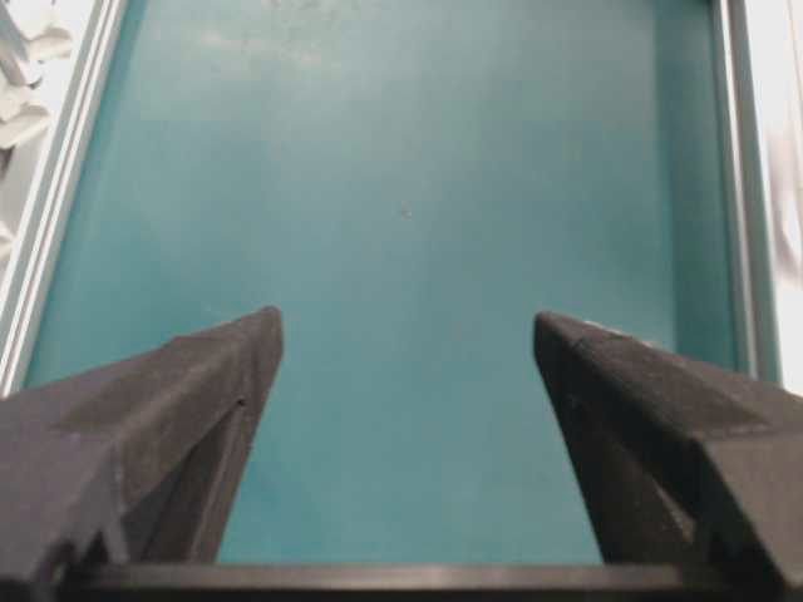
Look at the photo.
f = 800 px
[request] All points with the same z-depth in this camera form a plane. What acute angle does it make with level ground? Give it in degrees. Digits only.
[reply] 22
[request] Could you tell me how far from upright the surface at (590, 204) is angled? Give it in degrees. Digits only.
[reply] 90
